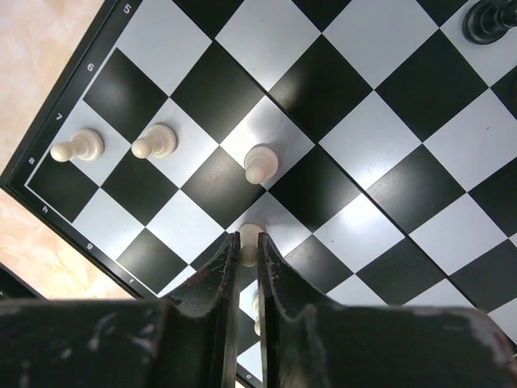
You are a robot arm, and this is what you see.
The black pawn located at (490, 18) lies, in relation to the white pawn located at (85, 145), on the right side of it in the image.
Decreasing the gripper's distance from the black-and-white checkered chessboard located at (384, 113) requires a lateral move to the right.
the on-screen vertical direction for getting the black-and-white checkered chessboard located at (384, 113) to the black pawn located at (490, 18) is up
